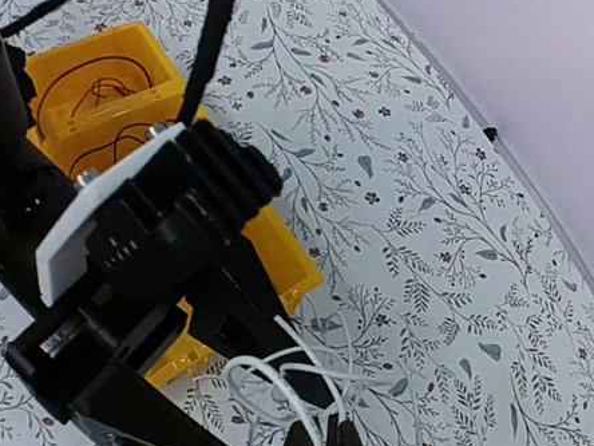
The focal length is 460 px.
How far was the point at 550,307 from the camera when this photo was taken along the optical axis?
49.2 cm

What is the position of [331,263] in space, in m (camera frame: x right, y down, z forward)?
(0.035, 0.041, 0.463)

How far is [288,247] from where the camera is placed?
37.7cm

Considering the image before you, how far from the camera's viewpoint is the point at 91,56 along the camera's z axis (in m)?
0.452

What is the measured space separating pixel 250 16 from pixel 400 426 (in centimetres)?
57.2

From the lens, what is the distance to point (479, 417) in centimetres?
41.2

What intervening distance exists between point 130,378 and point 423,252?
1.335 feet

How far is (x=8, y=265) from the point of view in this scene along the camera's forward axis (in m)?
0.157

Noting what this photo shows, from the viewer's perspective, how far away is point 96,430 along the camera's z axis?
0.136 metres

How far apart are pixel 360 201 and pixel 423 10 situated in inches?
15.16

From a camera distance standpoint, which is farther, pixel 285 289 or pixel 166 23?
pixel 166 23

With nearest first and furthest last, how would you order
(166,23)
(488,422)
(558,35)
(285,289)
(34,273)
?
(34,273)
(285,289)
(488,422)
(558,35)
(166,23)

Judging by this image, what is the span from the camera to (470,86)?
2.117 ft

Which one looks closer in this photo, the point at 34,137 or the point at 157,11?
the point at 34,137

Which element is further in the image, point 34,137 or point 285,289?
point 34,137

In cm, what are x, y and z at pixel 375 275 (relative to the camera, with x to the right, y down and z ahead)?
(8.1, 5.4, 46.8)

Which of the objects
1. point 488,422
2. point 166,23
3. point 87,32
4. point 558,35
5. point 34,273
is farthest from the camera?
point 166,23

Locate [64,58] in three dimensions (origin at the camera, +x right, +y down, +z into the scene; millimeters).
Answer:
(-257, -177, 435)

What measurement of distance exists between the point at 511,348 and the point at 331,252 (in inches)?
9.08

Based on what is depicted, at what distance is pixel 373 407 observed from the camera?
1.311 feet

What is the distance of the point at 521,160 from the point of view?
1.983 feet

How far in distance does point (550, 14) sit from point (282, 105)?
36.8 centimetres

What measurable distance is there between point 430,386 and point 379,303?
9.9 cm
